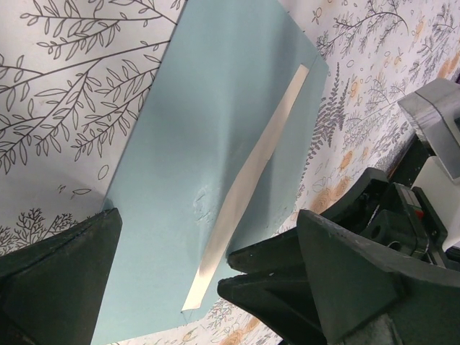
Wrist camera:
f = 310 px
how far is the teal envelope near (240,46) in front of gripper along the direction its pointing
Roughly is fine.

7 cm.

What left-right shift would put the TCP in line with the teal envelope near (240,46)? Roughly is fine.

Right 2 cm.

